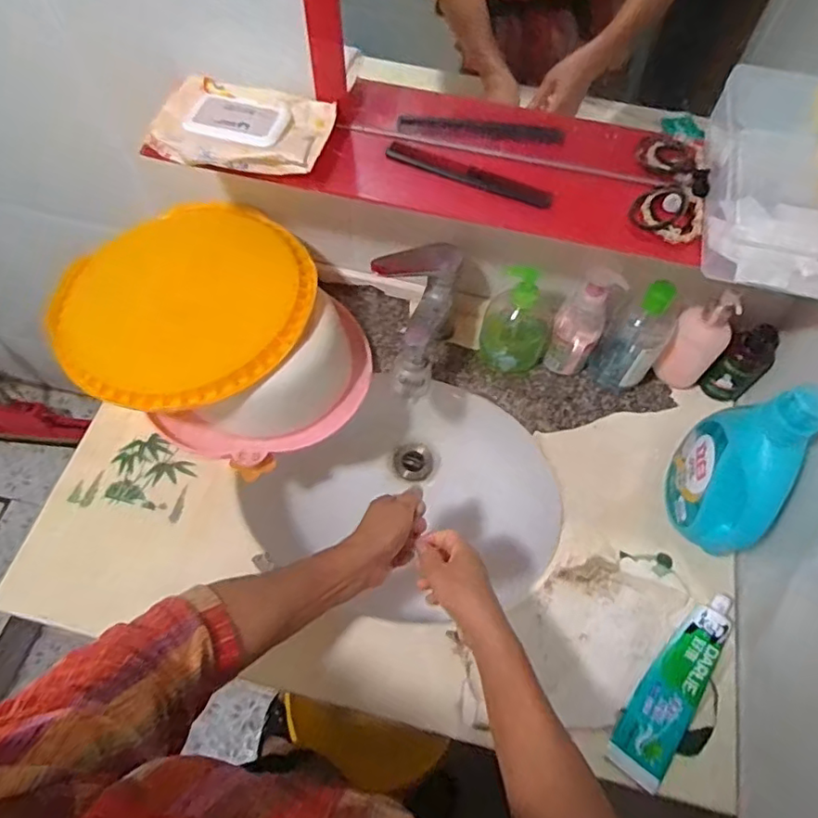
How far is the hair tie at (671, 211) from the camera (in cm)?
55.8
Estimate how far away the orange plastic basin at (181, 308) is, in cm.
69.7
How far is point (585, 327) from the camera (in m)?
0.685
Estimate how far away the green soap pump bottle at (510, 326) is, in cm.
71.4
